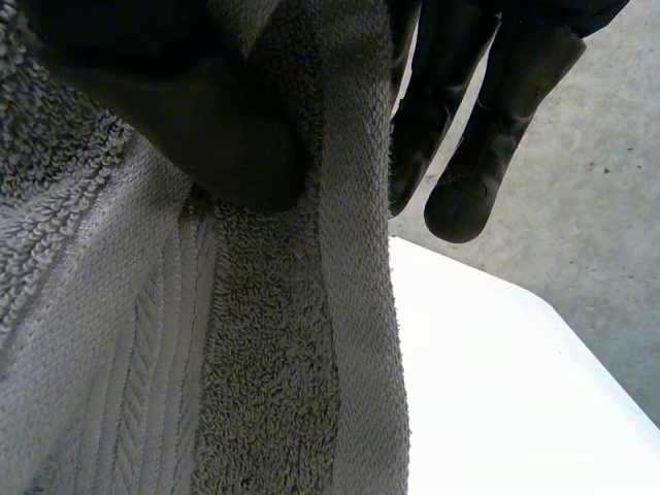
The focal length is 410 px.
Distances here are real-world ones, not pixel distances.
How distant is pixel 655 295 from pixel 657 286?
0.015 meters

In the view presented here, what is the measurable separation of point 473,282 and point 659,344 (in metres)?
0.335

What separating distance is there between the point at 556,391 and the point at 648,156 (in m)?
0.435

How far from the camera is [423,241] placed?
66.3cm

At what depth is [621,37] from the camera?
544 mm

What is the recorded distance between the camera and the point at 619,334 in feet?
2.113

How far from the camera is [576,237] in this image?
61.9 centimetres

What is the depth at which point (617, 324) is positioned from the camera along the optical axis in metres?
0.641

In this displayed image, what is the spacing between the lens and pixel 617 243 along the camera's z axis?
24.06 inches

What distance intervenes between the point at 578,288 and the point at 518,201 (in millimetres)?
171

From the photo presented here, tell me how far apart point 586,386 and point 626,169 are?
14.71 inches

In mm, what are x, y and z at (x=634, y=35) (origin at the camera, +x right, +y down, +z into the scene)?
(414, -280, 541)

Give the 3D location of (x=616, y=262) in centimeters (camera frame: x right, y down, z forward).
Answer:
(44.5, 2.8, 61.8)

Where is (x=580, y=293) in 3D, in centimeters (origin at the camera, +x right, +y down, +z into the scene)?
(40.3, 7.8, 64.0)

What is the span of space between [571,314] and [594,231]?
138mm

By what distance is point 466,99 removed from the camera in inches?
23.35

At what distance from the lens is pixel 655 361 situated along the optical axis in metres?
0.644

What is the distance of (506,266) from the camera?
650mm

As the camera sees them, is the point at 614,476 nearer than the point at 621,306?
Yes

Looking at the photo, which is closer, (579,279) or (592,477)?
(592,477)
